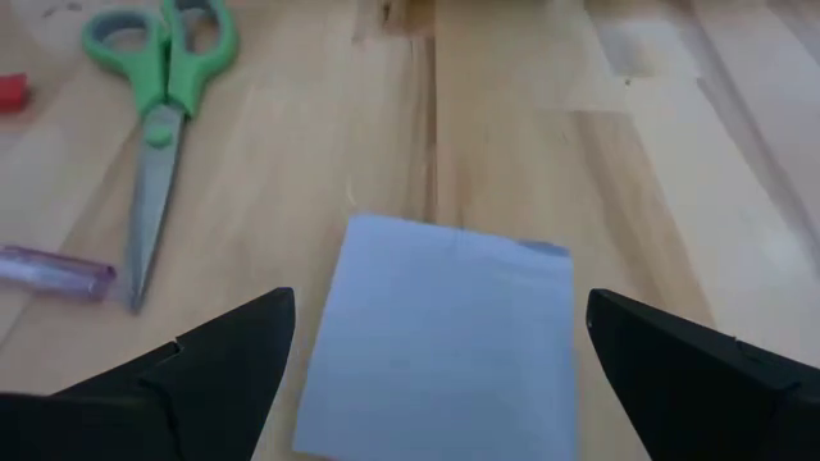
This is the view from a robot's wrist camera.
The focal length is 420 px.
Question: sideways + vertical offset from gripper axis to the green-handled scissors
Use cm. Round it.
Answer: Left: 13 cm / up: 6 cm

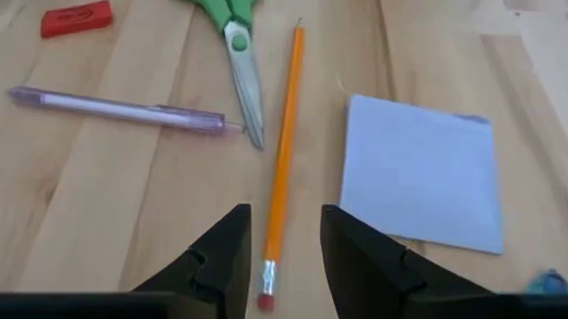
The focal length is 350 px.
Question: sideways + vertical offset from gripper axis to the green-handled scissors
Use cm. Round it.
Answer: Left: 3 cm / up: 7 cm

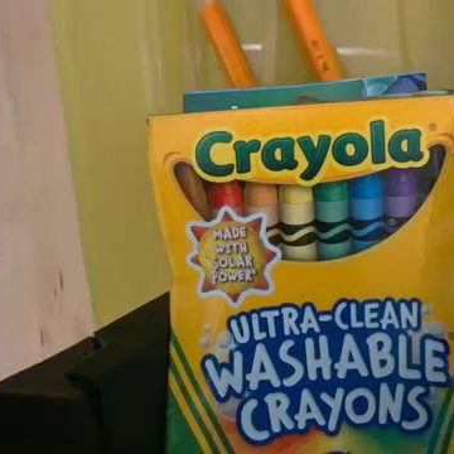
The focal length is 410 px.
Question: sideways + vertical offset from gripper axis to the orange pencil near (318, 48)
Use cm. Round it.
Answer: Left: 0 cm / up: 6 cm

